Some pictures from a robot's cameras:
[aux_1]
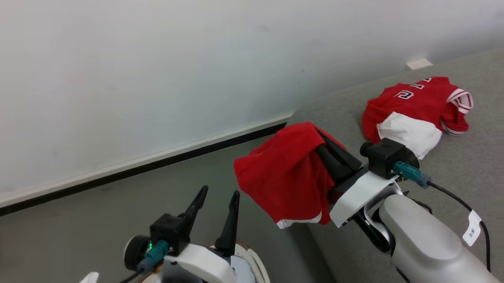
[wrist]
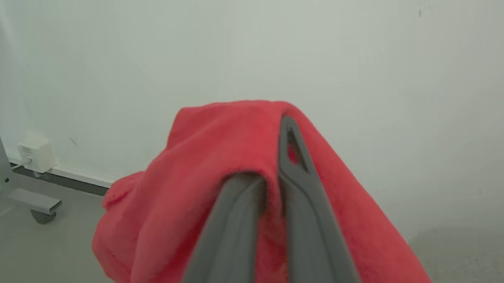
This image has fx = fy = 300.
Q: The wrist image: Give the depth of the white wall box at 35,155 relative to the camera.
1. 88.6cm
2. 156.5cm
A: 1. 88.6cm
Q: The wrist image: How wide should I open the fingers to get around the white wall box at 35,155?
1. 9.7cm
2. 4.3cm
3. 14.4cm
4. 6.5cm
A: 1. 9.7cm
